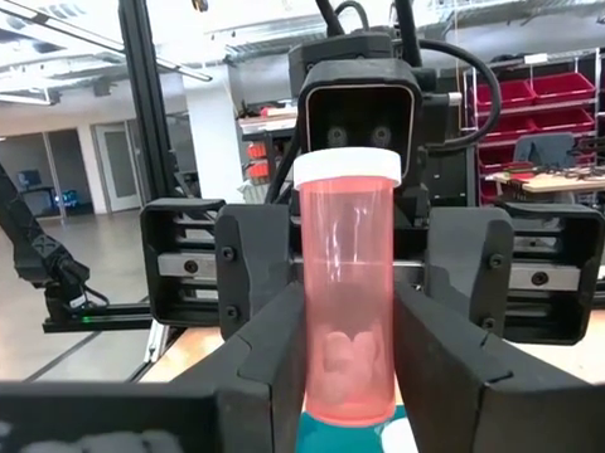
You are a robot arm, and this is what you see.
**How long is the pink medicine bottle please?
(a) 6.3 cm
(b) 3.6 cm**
a

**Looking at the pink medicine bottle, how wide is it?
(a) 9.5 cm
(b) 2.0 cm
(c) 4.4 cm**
b

